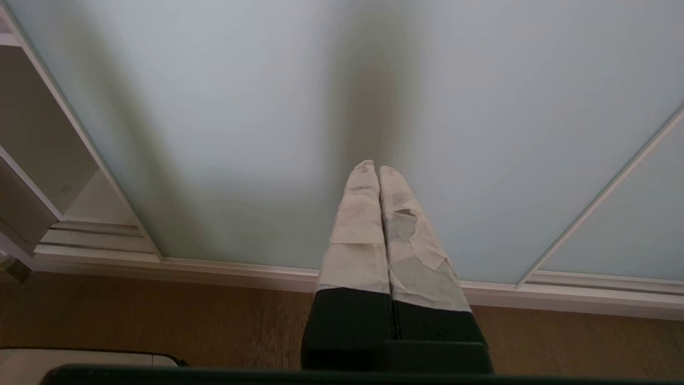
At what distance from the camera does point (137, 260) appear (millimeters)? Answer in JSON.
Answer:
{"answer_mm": 805}
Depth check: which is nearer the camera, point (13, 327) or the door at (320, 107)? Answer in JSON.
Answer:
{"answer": "door at (320, 107)"}
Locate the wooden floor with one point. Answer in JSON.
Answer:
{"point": [161, 321]}
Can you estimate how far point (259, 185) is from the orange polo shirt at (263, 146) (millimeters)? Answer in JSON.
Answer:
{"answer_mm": null}
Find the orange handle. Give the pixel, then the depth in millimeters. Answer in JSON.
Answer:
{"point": null, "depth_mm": null}
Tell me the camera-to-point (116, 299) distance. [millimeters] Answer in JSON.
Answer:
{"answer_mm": 806}
